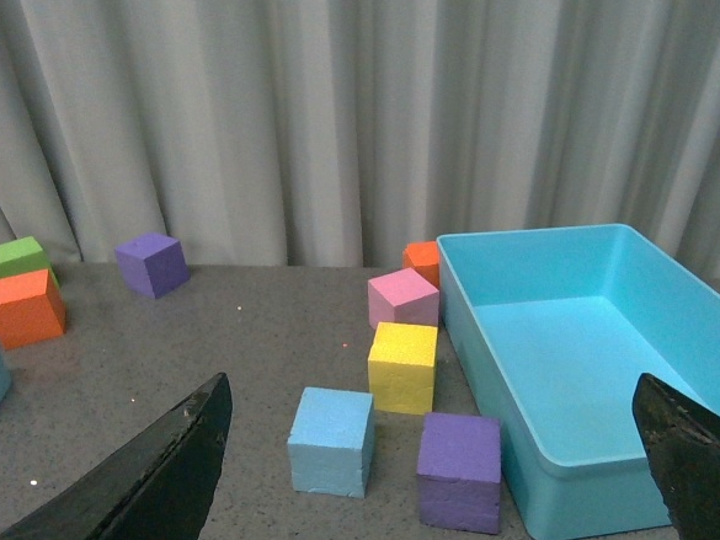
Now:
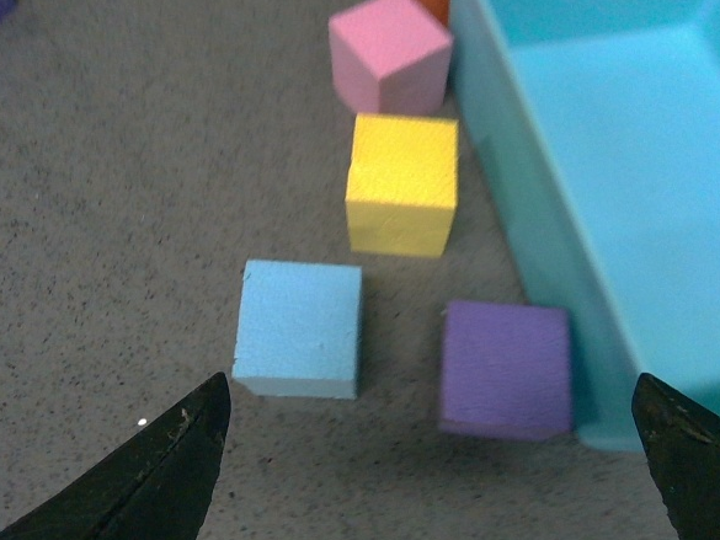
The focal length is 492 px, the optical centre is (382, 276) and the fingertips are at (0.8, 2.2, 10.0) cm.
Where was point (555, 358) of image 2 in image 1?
[491, 443]
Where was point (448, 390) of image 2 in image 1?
[421, 457]
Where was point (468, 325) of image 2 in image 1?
[436, 425]
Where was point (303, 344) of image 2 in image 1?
[333, 429]
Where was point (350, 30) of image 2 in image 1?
[379, 284]
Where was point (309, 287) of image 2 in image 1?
[340, 401]
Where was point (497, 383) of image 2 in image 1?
[453, 455]
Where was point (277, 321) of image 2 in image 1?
[319, 417]
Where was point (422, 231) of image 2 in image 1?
[415, 389]
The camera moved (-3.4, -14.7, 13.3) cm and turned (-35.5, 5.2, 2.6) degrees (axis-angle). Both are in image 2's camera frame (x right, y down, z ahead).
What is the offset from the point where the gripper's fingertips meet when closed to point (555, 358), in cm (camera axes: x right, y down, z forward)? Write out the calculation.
Match in image 1: (491, 443)
Lens distortion: small
Corrected for the turn = (491, 443) rotated by (35.5, -5.2, -2.6) degrees = (443, 124)
Parallax in y = 124 - 358 = -234 px
Pixels from centre = 124 - 276 = -152 px
Depth = (focal length × move down - pixels from centre × move ahead) / parallax = (492 × (-14.7) - (-152) × 13.3) / (-234) = (-7232.4 - (-2021.6)) / (-234) = -5210.8 / (-234) = 22.3 cm
Right of the camera = (x - centre x) × depth / focal length = (555 - 382) × 22.3 / 492 = 7.8 cm
Down from the camera = (y - centre y) × depth / focal length = (358 - 276) × 22.3 / 492 = 3.7 cm
Offset = (right, down, depth) - fingertips = (7.8, 3.7, 22.3) - (0.8, 2.2, 10.0) = (7.0, 1.5, 12.3) cm
Between the fingers? no
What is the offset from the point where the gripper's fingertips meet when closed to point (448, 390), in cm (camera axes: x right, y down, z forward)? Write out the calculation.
Match in image 1: (421, 457)
Lens distortion: small
Corrected for the turn = (421, 457) rotated by (35.5, -5.2, -2.6) degrees = (375, 140)
Parallax in y = 140 - 390 = -250 px
Pixels from centre = 140 - 276 = -136 px
Depth = (focal length × move down - pixels from centre × move ahead) / parallax = (492 × (-14.7) - (-136) × 13.3) / (-250) = (-7232.4 - (-1808.8)) / (-250) = -5423.6 / (-250) = 21.7 cm
Right of the camera = (x - centre x) × depth / focal length = (448 - 382) × 21.7 / 492 = 2.9 cm
Down from the camera = (y - centre y) × depth / focal length = (390 - 276) × 21.7 / 492 = 5.0 cm
Offset = (right, down, depth) - fingertips = (2.9, 5.0, 21.7) - (0.8, 2.2, 10.0) = (2.1, 2.8, 11.7) cm
Between the fingers? no
